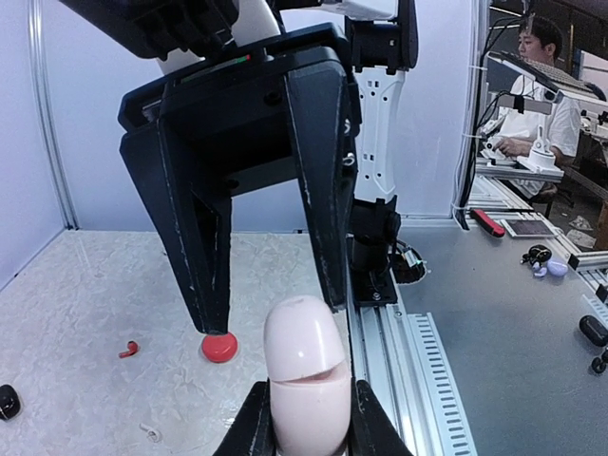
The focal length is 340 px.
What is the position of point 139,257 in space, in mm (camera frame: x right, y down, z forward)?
(-337, 59, 625)

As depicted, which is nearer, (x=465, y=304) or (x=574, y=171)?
(x=465, y=304)

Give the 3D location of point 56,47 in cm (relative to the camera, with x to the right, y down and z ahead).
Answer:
(-60.7, -44.1, 57.6)

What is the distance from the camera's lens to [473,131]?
0.653 meters

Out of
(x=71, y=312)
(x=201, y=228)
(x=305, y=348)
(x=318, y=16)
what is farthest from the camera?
(x=318, y=16)

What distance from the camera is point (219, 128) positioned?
0.123m

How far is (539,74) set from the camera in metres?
0.463

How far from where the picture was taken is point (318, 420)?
6.6 centimetres

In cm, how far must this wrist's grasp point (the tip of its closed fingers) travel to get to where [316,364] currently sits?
3.2

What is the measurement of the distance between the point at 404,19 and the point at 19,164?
2.784 feet

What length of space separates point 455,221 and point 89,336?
0.784 metres

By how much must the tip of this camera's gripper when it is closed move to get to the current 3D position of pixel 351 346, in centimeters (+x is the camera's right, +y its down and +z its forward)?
(6.1, 10.9, 34.2)

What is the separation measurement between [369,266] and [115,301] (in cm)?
43.9

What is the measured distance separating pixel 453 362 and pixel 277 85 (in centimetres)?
42.0

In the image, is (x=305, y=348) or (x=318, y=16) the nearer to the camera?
(x=305, y=348)

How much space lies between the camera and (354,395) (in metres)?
0.075

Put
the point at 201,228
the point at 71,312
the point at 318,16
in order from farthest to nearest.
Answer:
the point at 318,16 → the point at 71,312 → the point at 201,228

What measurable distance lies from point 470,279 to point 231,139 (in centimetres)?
54.5

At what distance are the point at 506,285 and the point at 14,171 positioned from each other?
1075 millimetres

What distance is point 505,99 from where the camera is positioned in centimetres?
61.5

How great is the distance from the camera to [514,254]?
61.7 cm

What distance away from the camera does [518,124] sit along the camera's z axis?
1191 mm

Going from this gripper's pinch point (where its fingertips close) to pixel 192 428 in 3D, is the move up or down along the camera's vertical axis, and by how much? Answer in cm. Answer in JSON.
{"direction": "down", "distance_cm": 17.5}

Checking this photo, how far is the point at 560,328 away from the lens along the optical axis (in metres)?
0.421

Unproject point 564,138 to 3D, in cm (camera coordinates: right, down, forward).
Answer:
(108.2, -37.7, 107.1)

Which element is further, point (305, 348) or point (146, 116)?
point (146, 116)

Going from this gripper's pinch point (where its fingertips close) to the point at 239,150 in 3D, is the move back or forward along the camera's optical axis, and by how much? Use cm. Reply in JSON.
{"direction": "forward", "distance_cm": 4.9}
